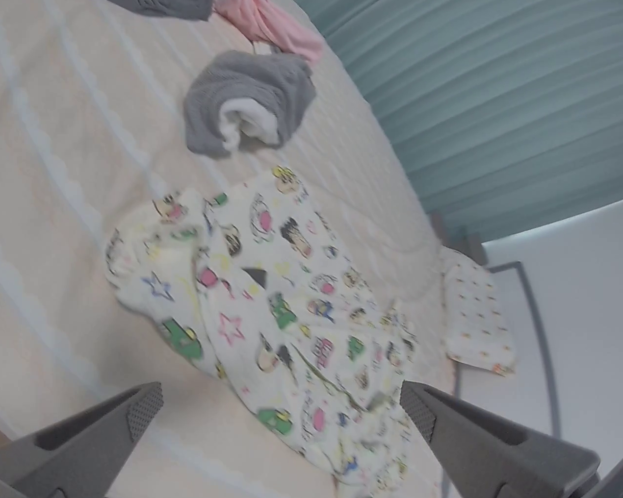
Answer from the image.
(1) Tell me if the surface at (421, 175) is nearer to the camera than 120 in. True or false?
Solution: true
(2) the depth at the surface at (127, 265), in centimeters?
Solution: About 17.5 cm.
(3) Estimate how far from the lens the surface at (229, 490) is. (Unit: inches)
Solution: Estimated at 6.8 in.
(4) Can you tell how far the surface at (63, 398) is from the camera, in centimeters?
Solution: It's about 10.6 cm away.
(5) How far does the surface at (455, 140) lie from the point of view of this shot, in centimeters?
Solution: Depth: 137.4 cm.
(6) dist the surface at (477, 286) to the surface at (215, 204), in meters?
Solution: Best guess: 1.388 m.
